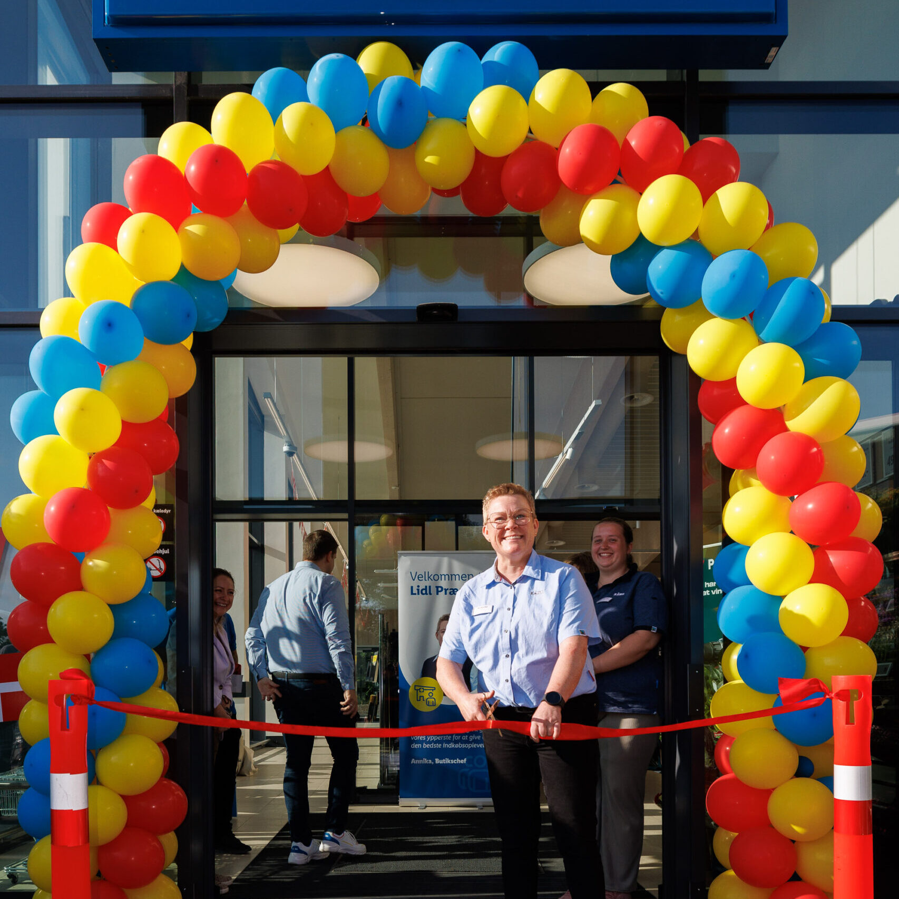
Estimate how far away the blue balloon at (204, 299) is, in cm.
327.3
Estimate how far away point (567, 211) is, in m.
3.369
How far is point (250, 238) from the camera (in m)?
3.232
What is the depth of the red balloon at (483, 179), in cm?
338.5
